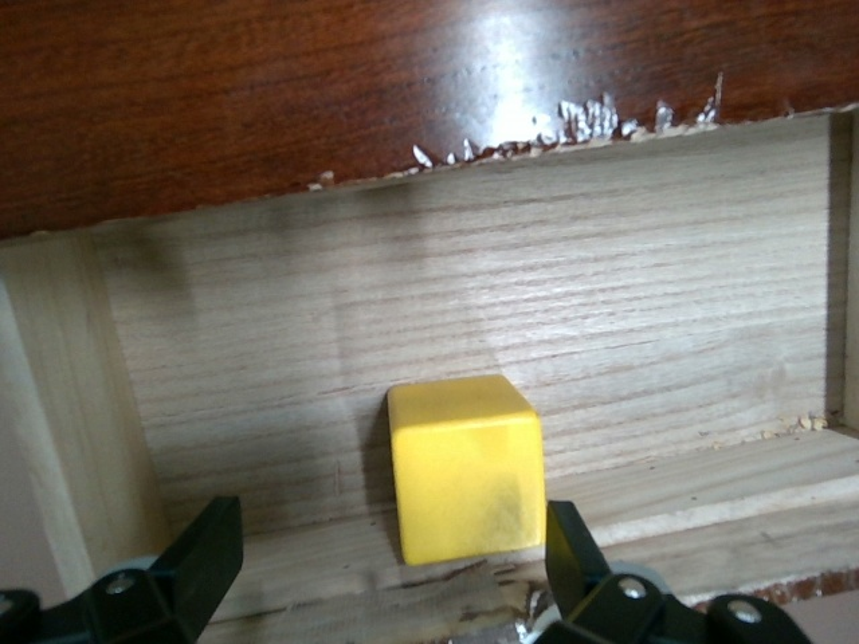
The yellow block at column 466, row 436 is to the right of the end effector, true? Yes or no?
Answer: yes
